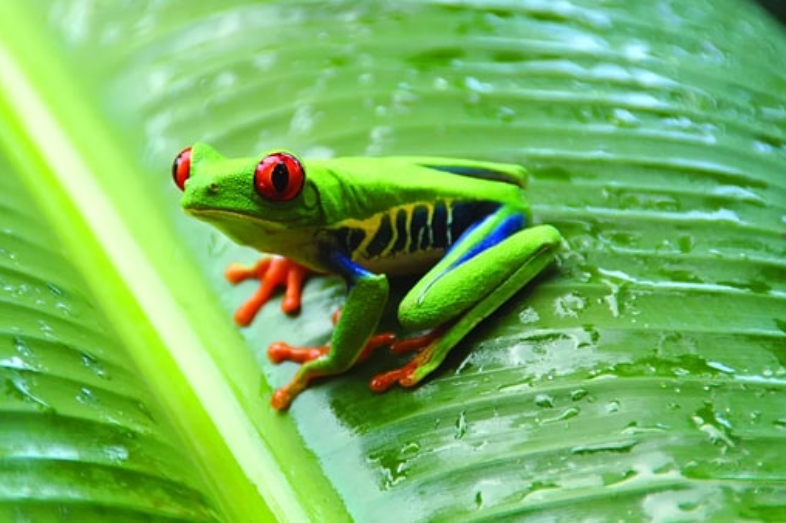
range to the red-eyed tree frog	20.0 cm
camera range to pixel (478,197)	19.6 cm
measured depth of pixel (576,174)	20.4 cm
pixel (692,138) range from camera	20.7 cm
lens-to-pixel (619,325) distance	18.1 cm
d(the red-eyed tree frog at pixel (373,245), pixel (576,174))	3.1 cm
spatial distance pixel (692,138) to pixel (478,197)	3.5 cm
